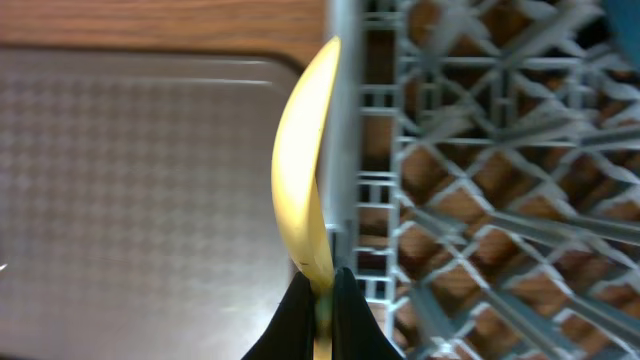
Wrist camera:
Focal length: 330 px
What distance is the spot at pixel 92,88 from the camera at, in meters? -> around 0.265m
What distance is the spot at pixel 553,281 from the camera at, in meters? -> around 0.219m
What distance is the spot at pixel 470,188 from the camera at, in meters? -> around 0.213m
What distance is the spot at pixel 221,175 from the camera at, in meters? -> around 0.253m
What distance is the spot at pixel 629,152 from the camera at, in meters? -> around 0.210m
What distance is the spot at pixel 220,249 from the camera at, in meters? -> around 0.254m
